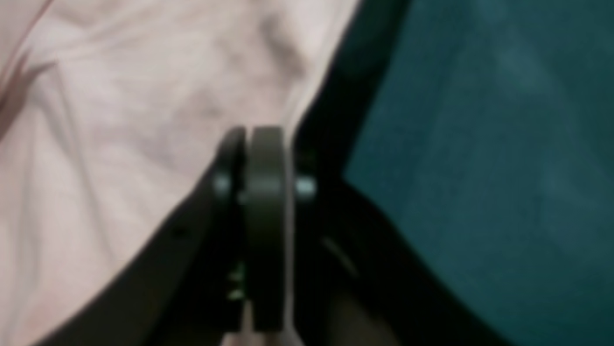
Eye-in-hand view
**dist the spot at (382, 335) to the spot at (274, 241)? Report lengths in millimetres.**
roughly 31 mm

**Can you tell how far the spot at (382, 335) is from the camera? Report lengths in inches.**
roughly 3 in

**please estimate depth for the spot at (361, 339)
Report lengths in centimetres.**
roughly 7 cm

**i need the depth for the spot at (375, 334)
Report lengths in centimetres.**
roughly 7 cm

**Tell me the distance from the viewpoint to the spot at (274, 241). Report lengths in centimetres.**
roughly 9 cm

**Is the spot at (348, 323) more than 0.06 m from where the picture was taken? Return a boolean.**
true

